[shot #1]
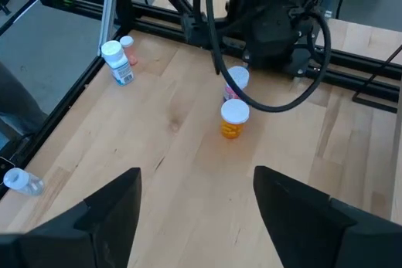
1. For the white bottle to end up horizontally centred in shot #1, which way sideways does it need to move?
right
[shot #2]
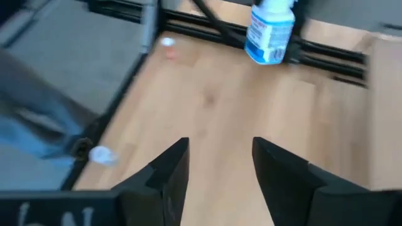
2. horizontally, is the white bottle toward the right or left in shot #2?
right
